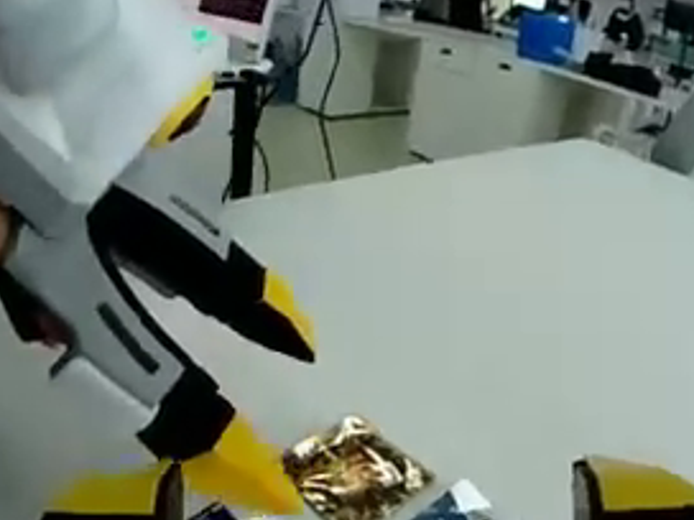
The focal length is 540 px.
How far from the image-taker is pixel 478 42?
2819mm

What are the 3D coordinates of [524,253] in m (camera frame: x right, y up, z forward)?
(0.183, 0.006, 0.537)

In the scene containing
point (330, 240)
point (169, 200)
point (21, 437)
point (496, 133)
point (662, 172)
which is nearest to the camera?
point (169, 200)

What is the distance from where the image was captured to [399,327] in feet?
1.32

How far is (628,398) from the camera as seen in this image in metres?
0.34

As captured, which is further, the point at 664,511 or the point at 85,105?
the point at 85,105

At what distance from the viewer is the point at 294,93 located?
3.83m

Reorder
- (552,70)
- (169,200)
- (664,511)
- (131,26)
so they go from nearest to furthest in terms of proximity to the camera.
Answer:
1. (664,511)
2. (131,26)
3. (169,200)
4. (552,70)

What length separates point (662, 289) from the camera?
49.2cm

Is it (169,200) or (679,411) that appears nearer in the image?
(169,200)

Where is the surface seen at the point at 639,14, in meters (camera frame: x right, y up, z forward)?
(2.962, 2.496, 4.502)

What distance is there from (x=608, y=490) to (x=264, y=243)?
1.439 ft

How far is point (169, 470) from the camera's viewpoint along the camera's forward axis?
99 mm

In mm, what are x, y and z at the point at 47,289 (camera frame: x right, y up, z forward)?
(-89, -10, 142)

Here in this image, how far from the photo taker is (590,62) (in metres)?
2.40

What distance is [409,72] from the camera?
3.68 meters

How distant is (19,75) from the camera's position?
0.11m

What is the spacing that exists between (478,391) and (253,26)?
46.8 cm

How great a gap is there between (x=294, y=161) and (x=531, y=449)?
2721 millimetres

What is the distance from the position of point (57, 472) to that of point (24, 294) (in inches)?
6.15

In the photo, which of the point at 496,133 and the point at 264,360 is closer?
the point at 264,360

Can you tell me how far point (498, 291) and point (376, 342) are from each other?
0.461ft

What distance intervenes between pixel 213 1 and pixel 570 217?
54.3 centimetres
